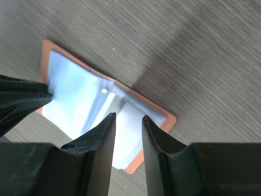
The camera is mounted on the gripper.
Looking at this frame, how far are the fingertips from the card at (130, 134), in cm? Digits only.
3.4
